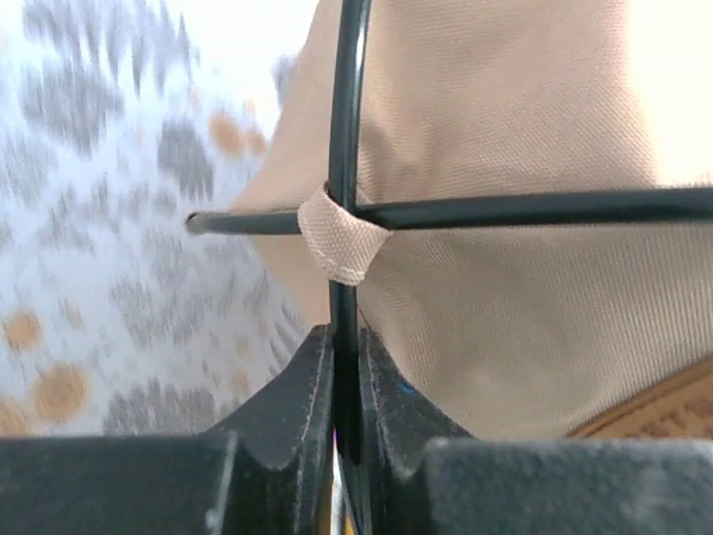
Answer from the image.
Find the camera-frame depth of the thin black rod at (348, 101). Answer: The depth is 113 millimetres.
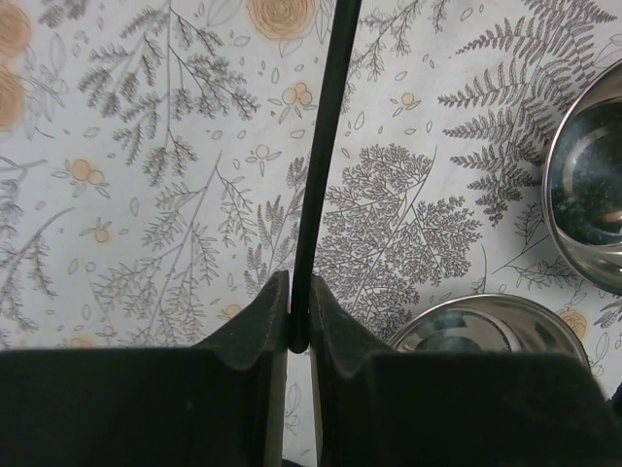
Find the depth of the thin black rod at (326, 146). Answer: The depth is 138 millimetres.
